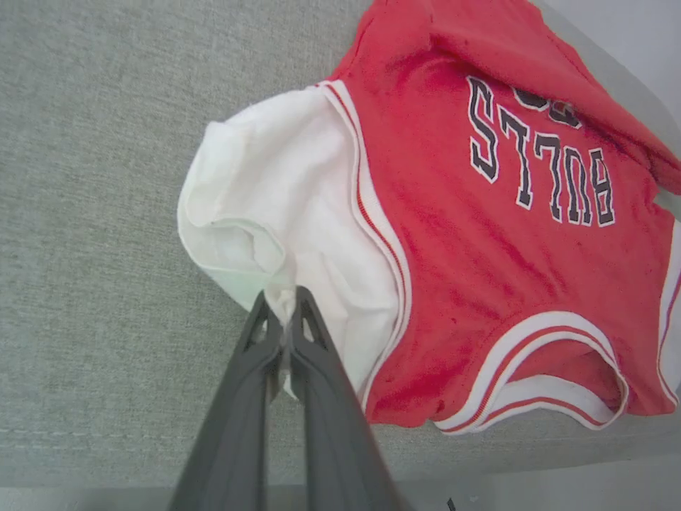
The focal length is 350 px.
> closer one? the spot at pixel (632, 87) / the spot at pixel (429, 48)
Weighing the spot at pixel (632, 87) against the spot at pixel (429, 48) for camera distance, the nearer is the spot at pixel (429, 48).
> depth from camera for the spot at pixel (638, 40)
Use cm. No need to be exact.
The camera is separated from the spot at pixel (638, 40) by 65 cm.
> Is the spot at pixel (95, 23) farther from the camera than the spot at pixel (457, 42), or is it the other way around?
Depth comparison of the spot at pixel (95, 23) and the spot at pixel (457, 42): the farther is the spot at pixel (457, 42).
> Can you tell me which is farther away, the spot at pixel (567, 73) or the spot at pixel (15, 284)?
Ranking the spot at pixel (567, 73) and the spot at pixel (15, 284) by depth, the farther comes out as the spot at pixel (567, 73).
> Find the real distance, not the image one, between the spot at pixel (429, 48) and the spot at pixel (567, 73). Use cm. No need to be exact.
The distance separating the spot at pixel (429, 48) and the spot at pixel (567, 73) is roughly 12 cm.
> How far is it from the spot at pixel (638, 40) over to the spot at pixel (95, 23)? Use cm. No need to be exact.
Measured point to point, the spot at pixel (638, 40) and the spot at pixel (95, 23) are 86 cm apart.
